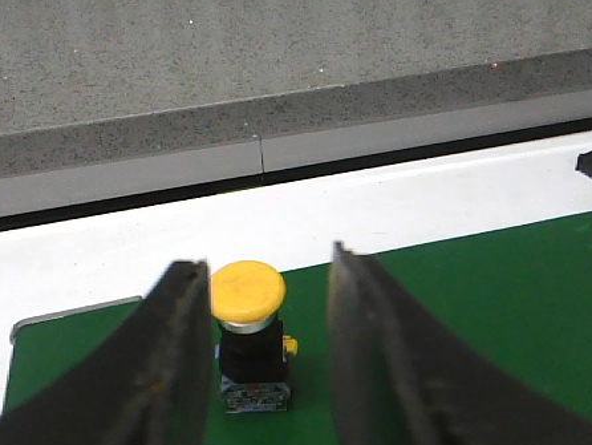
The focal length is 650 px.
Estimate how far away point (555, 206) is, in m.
0.552
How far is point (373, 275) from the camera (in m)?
0.106
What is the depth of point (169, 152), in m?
0.577
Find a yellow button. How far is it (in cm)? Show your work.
Location: (246, 290)
Endpoints: (248, 261), (248, 322)
Apparent size = 322 - 261 = 61 px
Physical size ≈ 2.9 cm
Distance from the camera = focal length · physical size / apparent size = 650 · 2.9 / 61 = 30.9 cm
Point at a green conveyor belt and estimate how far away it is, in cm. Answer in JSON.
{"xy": [576, 300], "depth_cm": 37.4}
